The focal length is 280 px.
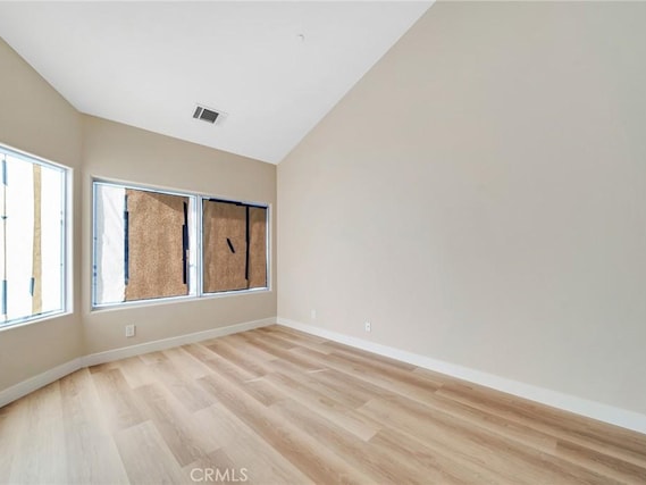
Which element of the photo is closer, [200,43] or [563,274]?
[563,274]

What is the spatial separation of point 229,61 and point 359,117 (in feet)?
5.19

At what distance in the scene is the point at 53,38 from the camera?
7.34ft

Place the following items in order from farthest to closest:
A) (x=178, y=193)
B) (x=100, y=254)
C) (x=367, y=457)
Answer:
(x=178, y=193), (x=100, y=254), (x=367, y=457)

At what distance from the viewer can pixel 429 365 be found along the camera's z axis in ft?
9.32

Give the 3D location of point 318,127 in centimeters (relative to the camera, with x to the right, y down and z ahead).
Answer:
(-6, -167, 400)

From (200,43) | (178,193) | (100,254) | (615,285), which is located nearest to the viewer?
(615,285)

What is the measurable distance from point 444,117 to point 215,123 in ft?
8.88

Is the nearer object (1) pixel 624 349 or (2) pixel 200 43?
(1) pixel 624 349

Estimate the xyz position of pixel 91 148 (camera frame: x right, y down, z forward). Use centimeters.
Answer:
(-247, -101, 297)

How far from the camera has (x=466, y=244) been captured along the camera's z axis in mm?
2617

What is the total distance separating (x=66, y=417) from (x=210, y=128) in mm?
3168

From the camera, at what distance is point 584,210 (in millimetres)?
2065

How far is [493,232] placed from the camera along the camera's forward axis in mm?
2470

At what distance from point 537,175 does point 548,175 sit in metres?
0.07

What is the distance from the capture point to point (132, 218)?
3325 millimetres

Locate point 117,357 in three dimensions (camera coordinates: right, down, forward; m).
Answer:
(-2.28, 1.27, 3.09)

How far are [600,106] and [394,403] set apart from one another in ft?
9.00

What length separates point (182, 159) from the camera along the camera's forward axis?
3.60 metres

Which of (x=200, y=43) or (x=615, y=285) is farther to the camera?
(x=200, y=43)

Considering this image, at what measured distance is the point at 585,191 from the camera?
206cm

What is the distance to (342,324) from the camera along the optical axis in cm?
366

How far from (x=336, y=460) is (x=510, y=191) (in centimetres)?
245
